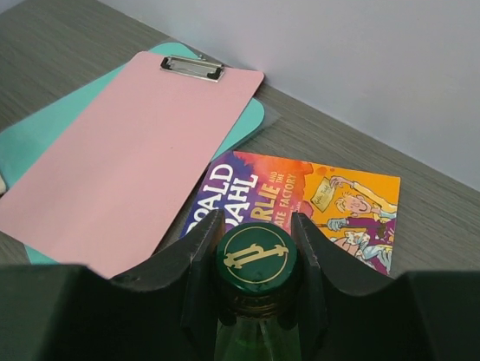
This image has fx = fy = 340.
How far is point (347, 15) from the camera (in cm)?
29.2
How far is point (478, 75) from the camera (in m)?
0.253
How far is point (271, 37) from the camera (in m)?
0.377
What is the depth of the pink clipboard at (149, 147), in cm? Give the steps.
Real size ≈ 27.5 cm
Opposite edges: (48, 255), (212, 81)
Apparent size = √((212 - 48)² + (255 - 81)²) = 239 px
Distance from the camera = focal length × real size / apparent size = 340 × 27.5 / 239 = 39.1 cm
